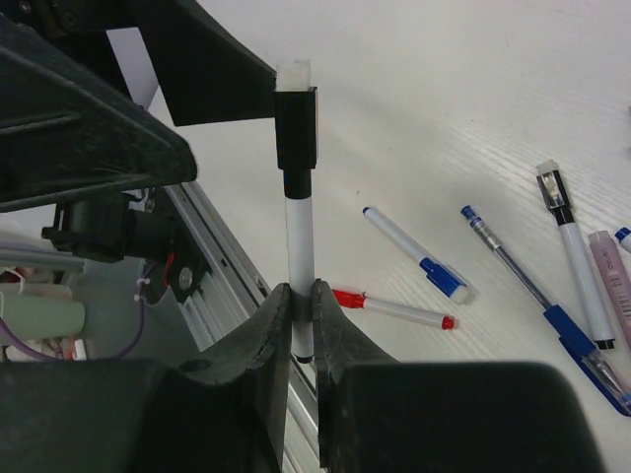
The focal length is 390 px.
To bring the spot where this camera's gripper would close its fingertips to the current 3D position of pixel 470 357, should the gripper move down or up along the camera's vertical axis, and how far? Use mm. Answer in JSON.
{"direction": "down", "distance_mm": 58}

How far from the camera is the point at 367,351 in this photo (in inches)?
3.23

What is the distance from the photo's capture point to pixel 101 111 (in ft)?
0.355

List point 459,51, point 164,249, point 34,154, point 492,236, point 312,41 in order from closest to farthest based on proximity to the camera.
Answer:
1. point 34,154
2. point 492,236
3. point 459,51
4. point 312,41
5. point 164,249

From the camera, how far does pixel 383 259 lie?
312mm

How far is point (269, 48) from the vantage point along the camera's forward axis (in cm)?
46.3

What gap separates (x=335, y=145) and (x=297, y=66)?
263 mm

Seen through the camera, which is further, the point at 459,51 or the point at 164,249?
the point at 164,249

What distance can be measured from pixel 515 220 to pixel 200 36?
0.211 m

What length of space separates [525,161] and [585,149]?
0.106ft

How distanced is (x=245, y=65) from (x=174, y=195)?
15.91 inches

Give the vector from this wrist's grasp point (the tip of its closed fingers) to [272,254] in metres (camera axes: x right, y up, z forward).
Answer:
(-0.041, 0.003, 0.254)

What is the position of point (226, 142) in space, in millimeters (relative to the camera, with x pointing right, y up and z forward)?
(-116, 123, 494)

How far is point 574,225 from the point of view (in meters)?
0.221

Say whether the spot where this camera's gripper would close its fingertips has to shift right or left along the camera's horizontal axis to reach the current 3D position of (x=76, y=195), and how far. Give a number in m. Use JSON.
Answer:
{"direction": "left", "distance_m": 0.073}

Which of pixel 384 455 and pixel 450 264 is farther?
pixel 450 264

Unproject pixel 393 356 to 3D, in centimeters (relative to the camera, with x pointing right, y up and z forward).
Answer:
(5.8, -9.0, 29.8)

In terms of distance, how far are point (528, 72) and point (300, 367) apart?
9.90 inches

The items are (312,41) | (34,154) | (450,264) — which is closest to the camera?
(34,154)

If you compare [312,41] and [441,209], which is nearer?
[441,209]

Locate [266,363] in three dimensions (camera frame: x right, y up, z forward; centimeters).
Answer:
(-1.0, -2.4, 7.5)

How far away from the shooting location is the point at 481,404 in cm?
3.2

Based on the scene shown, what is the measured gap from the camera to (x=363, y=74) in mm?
357

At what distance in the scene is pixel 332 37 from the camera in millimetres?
392

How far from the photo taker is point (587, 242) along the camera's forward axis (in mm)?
221

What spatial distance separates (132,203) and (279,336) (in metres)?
0.584

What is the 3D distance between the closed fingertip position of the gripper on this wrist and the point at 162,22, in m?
0.142
